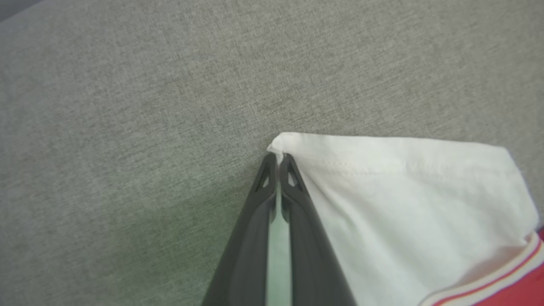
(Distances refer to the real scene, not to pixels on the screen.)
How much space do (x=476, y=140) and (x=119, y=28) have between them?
7.29 inches

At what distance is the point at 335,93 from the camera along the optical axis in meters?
0.098

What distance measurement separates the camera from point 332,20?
0.322 feet

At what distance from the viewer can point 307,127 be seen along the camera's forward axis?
9.7 centimetres

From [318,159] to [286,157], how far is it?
0.050 feet

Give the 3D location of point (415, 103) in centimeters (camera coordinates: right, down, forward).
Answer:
(7.0, -2.1, 10.0)

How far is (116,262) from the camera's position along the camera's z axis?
94 mm

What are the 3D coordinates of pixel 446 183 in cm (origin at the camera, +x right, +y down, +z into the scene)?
(8.6, 1.8, 10.0)

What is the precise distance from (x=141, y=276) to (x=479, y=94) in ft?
0.625

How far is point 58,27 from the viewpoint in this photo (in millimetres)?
96

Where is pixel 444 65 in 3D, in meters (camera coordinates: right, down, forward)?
(0.087, -0.041, 0.101)

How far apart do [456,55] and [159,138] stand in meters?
0.151

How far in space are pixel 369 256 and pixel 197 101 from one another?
4.24 inches

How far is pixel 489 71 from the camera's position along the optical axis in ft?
0.335

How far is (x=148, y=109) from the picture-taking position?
3.69 inches

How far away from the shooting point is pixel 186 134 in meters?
0.094

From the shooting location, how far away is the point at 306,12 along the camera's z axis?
98mm

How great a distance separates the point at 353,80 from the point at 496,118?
0.081m
